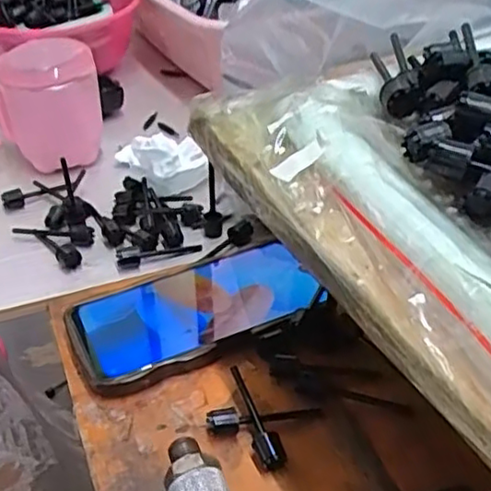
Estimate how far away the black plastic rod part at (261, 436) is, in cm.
35.5
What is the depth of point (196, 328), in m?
0.406
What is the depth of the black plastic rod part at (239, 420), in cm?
35.3
